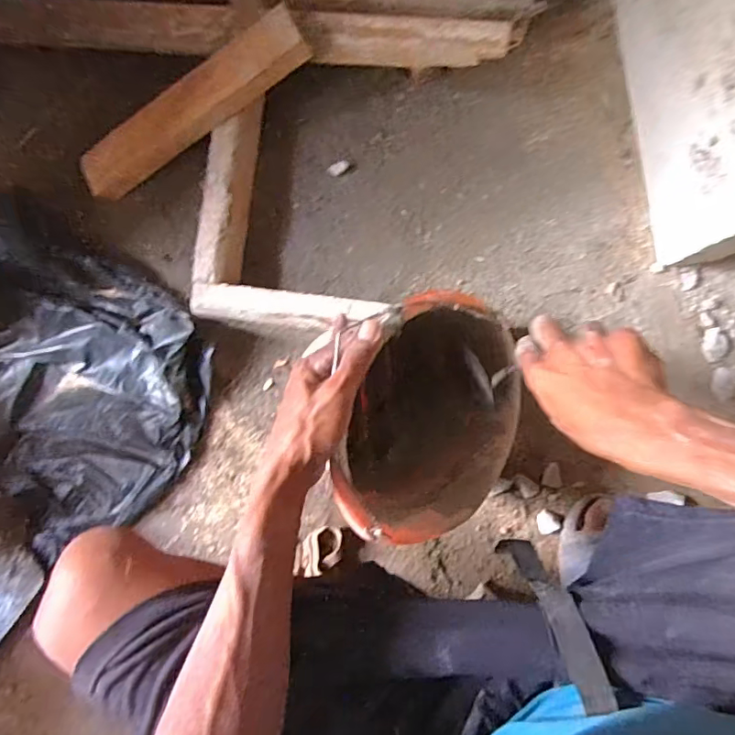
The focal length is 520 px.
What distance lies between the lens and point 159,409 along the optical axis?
65.3 cm

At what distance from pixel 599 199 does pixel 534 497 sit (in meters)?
0.405

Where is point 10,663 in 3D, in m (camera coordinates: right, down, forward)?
(-0.448, 0.371, 0.648)

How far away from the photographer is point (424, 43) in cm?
60.0

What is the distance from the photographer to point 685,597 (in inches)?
15.20

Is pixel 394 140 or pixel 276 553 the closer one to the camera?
pixel 276 553

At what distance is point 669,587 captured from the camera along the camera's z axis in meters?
0.392

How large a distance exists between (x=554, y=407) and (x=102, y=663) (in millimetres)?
369

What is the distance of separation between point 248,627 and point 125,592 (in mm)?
113

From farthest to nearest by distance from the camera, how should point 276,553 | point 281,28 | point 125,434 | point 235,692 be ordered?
point 125,434 → point 281,28 → point 276,553 → point 235,692

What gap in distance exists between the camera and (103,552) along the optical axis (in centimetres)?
37.2

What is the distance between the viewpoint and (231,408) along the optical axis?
668mm

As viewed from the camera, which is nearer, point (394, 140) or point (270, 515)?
point (270, 515)

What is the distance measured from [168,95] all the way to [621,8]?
0.613 m

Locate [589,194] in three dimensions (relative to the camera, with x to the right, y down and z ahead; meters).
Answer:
(0.298, -0.232, 0.693)

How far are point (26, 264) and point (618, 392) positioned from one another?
68.9 cm

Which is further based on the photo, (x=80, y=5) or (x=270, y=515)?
(x=80, y=5)

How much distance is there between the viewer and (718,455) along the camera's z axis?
12.23 inches

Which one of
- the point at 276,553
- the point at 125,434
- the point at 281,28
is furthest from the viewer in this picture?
the point at 125,434

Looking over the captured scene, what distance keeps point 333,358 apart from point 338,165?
1.235ft

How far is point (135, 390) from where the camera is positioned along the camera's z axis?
2.209 ft

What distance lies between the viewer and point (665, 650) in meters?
0.380

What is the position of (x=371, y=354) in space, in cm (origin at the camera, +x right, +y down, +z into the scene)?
(0.3, -1.1, 41.5)
